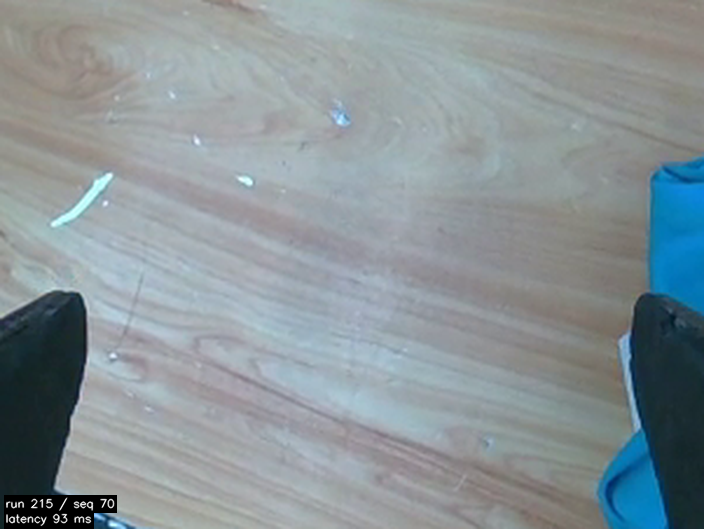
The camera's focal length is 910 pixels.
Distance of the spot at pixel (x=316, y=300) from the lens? 0.327 metres.
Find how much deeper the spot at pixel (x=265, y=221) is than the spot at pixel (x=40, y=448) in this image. 0.200 metres.
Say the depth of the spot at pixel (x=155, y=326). 0.349 metres.
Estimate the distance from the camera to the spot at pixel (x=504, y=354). 0.305 metres.
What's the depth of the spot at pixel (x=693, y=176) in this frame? 0.252 metres.
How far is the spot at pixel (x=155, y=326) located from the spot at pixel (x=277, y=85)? 0.102 metres.
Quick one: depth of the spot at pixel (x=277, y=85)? 0.334 metres.
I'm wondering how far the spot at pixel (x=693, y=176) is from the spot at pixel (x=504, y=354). 0.088 metres.
